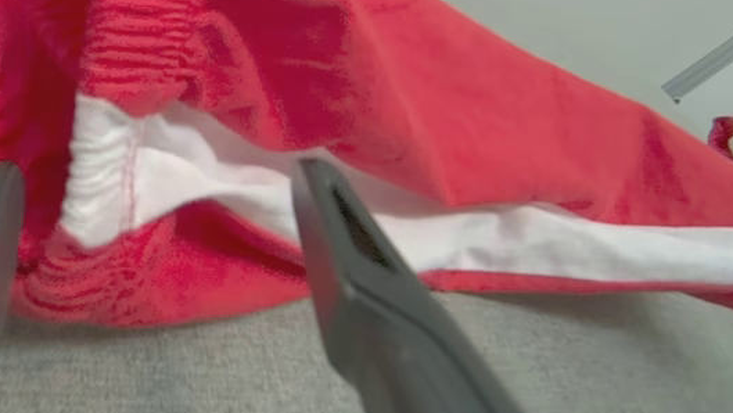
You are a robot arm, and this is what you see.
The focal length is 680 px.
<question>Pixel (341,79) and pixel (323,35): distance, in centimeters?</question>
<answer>1.2</answer>
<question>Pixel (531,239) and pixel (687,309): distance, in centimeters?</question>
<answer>15.5</answer>
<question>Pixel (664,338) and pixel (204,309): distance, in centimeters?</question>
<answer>22.6</answer>
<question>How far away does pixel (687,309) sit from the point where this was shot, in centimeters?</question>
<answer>34.8</answer>
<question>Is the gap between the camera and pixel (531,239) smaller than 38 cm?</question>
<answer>yes</answer>
